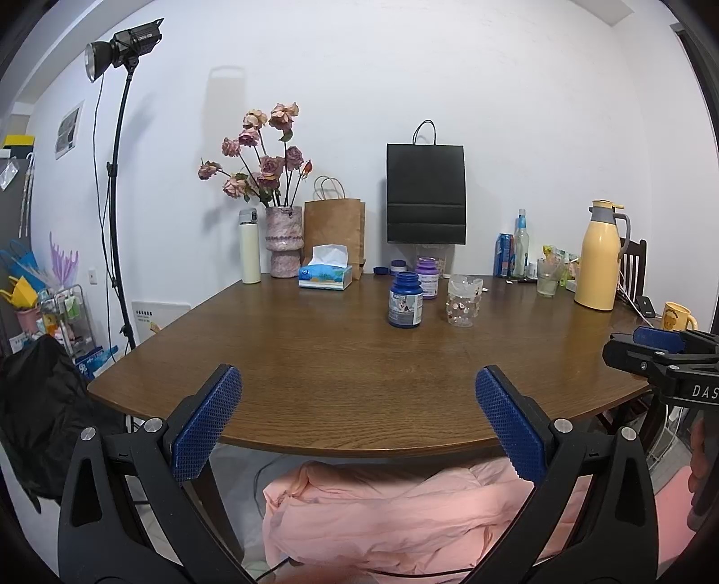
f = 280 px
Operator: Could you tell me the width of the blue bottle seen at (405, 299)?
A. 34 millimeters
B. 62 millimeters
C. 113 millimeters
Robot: B
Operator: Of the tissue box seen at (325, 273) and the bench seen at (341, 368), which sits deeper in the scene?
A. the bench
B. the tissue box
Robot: B
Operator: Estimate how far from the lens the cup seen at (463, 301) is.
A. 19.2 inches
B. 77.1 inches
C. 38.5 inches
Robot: A
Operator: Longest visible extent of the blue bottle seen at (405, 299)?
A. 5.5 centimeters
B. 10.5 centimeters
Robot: B
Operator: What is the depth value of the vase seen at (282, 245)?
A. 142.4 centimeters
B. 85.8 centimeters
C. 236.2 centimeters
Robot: B
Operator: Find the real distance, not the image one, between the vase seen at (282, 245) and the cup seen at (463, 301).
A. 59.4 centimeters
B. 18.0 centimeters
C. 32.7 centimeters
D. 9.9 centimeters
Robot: A
